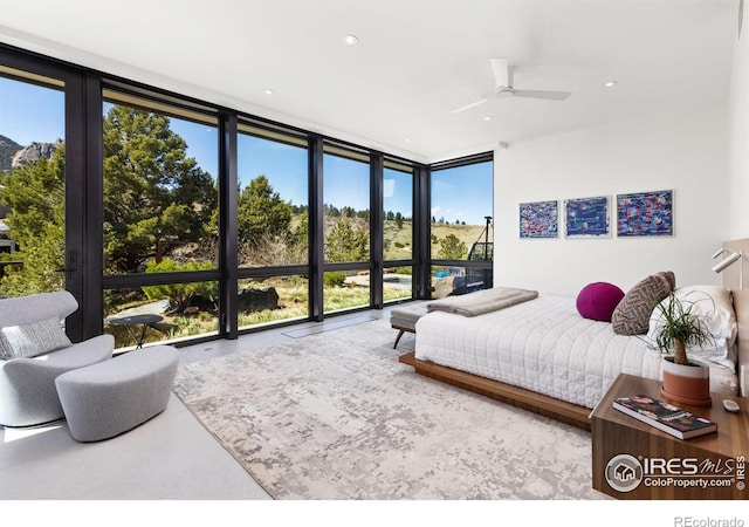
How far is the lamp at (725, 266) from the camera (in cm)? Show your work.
Opposite edges: (741, 250), (740, 289)
Actual size ≈ 18.0 cm
Size in the image = √((741 - 740)² + (289 - 250)²) = 39 px
Focal length ≈ 340 px
Distance = focal length × actual size / size in the image = 340 × 18.0 / 39 = 156.9 cm
